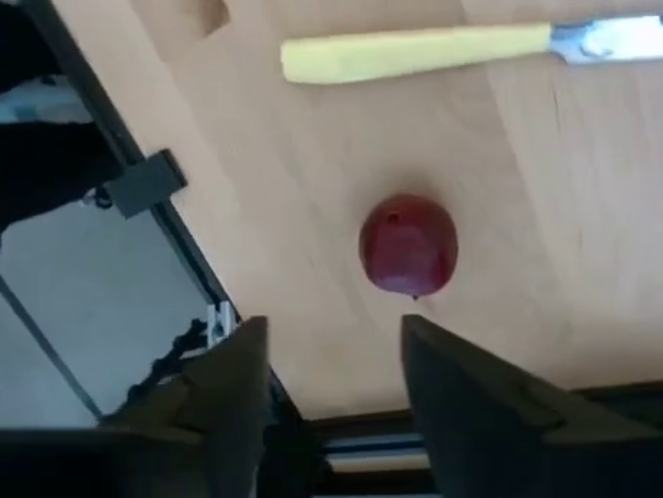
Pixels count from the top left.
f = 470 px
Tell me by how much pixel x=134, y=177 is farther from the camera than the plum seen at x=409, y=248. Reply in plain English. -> I'd say 59 millimetres.
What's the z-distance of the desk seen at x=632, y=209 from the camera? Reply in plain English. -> It's roughly 206 millimetres from the lens.
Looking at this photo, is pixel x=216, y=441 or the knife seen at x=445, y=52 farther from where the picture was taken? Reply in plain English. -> Farther: the knife seen at x=445, y=52
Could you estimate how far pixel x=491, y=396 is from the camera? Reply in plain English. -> The camera is 69 millimetres from pixel x=491, y=396.
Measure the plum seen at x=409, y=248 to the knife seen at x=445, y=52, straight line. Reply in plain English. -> Around 80 millimetres.
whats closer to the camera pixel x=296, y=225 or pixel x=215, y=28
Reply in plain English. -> Pretty sure it's pixel x=215, y=28.
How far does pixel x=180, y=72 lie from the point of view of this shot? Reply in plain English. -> About 234 millimetres.
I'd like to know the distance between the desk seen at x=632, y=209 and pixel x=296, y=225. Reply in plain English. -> About 154 millimetres apart.
